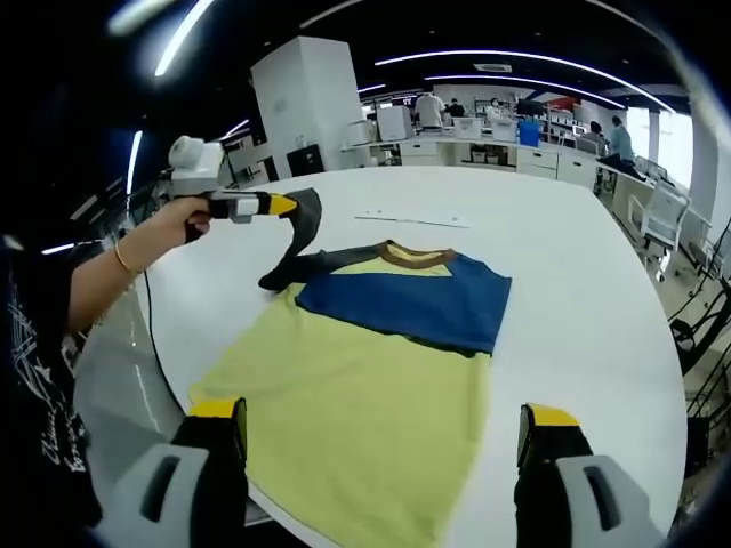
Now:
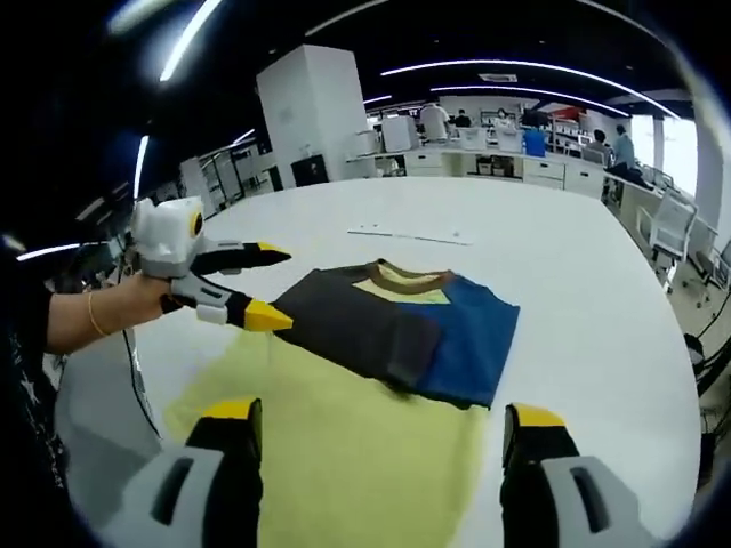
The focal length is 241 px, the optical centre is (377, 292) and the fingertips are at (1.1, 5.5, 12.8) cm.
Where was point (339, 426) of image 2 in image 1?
[363, 376]
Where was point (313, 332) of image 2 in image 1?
[332, 301]
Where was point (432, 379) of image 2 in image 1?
[441, 335]
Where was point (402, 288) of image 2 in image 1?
[409, 264]
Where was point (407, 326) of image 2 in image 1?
[416, 294]
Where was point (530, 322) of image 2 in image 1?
[524, 293]
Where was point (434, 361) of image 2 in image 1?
[441, 321]
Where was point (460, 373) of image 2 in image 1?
[465, 330]
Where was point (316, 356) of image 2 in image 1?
[338, 321]
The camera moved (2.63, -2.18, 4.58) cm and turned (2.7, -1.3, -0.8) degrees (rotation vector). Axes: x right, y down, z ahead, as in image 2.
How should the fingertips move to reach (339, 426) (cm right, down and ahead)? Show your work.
In image 1: (363, 376)
Lens distortion: too large to triangulate
Depth ≈ 20.1 cm
Right of the camera ≈ -3.6 cm
Down from the camera ≈ 12.6 cm
Offset = (right, down, depth) − fingertips = (-3.6, 12.6, 20.1) − (1.1, 5.5, 12.8) = (-4.7, 7.1, 7.3) cm
Is that point where the fingertips would close? no
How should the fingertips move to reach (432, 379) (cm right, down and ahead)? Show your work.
In image 1: (441, 335)
Lens distortion: too large to triangulate
Depth ≈ 22.1 cm
Right of the camera ≈ 5.4 cm
Down from the camera ≈ 8.5 cm
Offset = (right, down, depth) − fingertips = (5.4, 8.5, 22.1) − (1.1, 5.5, 12.8) = (4.3, 3.0, 9.3) cm
Is that point where the fingertips would close? no
